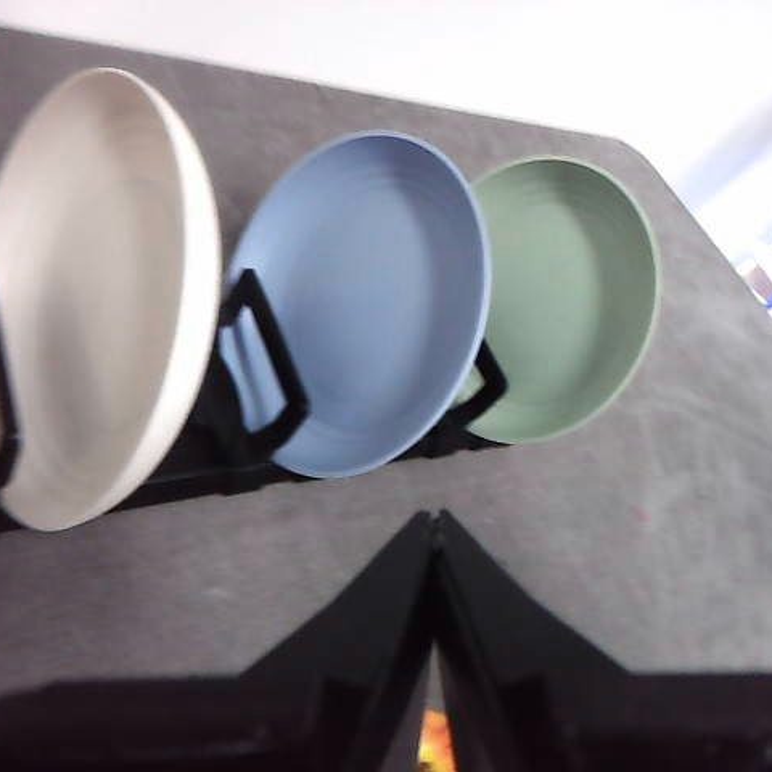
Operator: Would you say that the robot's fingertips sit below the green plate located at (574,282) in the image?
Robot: yes
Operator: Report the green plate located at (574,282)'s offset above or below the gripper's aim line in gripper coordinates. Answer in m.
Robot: down by 0.039 m
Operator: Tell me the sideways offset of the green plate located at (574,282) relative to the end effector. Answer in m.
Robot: right by 0.099 m
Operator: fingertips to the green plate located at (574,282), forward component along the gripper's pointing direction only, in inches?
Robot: 15.6 in
